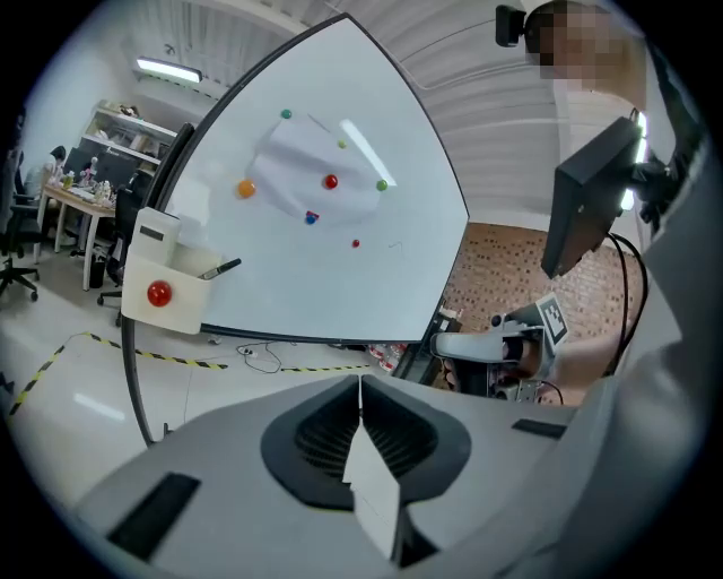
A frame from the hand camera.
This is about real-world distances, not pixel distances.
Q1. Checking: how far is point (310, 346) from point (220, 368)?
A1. 109 cm

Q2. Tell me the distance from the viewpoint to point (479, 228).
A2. 213 cm

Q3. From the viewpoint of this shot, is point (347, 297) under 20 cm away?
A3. No

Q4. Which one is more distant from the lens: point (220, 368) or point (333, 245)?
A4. Point (220, 368)

